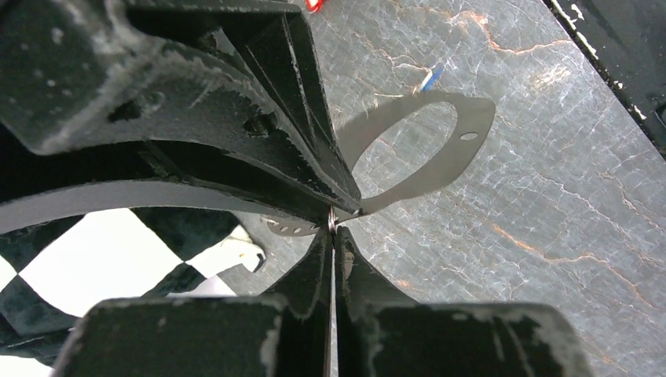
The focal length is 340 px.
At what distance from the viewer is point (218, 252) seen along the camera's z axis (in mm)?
567

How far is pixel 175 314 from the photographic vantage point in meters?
0.033

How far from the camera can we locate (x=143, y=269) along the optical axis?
49.8 cm

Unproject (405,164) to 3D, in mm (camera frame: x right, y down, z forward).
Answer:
(82, -31, 415)

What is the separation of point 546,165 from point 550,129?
0.038 metres

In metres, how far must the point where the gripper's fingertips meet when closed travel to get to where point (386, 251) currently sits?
0.360

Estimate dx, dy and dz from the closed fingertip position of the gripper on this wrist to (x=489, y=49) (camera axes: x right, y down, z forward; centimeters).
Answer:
(14.6, -15.2, 17.2)

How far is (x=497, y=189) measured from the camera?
1.259 ft

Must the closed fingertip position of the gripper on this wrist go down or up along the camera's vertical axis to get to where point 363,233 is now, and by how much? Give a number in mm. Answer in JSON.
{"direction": "down", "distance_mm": 46}

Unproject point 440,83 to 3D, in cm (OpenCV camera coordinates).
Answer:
(10.7, -11.1, 35.4)

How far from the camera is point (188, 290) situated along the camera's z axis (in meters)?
0.577

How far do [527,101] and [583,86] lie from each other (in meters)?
0.046

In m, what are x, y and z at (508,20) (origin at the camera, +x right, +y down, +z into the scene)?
(0.154, -0.154, 0.305)

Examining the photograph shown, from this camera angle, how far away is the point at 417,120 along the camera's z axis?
383 millimetres

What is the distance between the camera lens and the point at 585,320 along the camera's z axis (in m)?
0.417

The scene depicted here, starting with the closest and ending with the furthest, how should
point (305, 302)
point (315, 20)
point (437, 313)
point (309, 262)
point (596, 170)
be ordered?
point (437, 313), point (305, 302), point (309, 262), point (596, 170), point (315, 20)

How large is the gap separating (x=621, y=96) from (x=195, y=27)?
0.368 metres

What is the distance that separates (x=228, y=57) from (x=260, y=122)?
0.015 m

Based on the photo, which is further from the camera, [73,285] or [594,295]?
[73,285]

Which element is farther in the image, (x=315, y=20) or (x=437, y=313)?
(x=315, y=20)

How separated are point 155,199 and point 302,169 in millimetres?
41

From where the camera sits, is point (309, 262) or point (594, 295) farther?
point (594, 295)

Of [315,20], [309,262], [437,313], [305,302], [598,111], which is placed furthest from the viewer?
[315,20]

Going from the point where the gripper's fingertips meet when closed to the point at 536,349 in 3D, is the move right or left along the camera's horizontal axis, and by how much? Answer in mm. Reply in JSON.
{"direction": "right", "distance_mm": 20}

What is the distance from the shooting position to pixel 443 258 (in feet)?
1.507

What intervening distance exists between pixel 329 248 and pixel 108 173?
0.068m

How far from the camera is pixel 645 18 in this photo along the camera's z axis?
0.876ft
